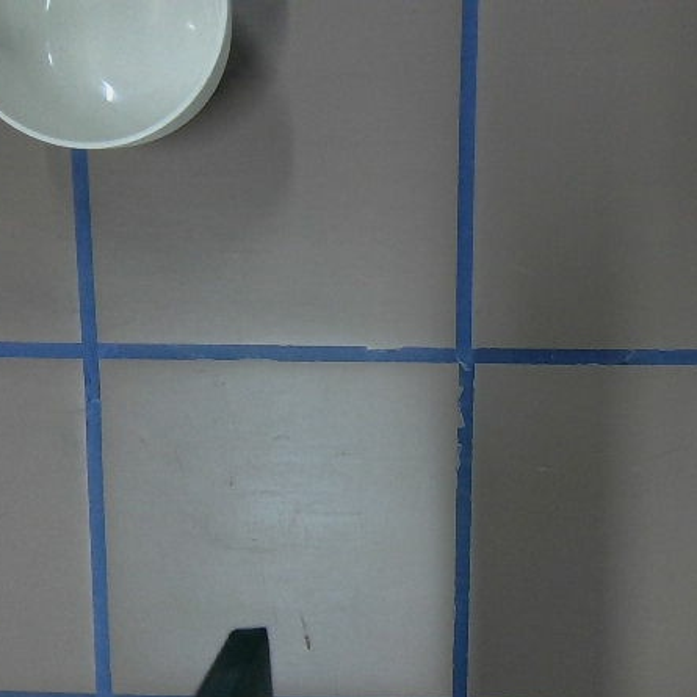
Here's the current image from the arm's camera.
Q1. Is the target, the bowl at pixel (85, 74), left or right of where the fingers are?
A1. For the bowl at pixel (85, 74), it's left.

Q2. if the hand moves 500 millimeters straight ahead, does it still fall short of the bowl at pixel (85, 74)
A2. nope

